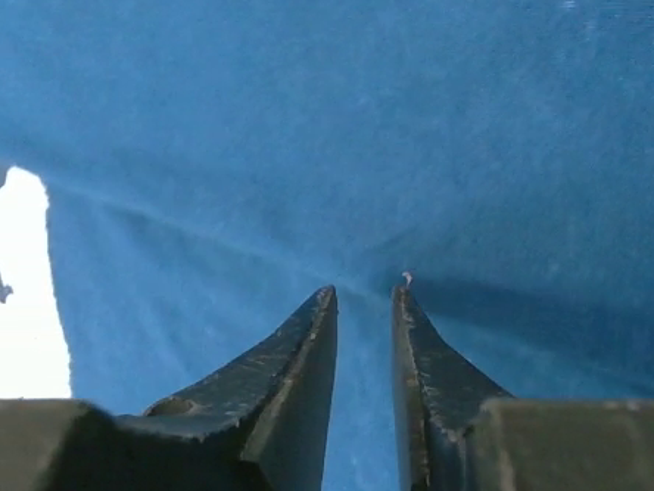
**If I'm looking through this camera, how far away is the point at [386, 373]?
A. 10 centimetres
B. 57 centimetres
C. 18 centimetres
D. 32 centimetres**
C.

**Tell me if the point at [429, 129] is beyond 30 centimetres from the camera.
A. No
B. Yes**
A.

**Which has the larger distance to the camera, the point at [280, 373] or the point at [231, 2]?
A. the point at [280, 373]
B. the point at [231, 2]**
B.

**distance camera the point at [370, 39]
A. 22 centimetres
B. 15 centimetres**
B.

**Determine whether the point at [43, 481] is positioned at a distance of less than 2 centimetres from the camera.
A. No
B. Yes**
A.

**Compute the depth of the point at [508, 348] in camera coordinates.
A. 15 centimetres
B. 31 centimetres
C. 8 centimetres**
A.

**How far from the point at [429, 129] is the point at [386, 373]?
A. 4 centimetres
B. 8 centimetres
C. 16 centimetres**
B.

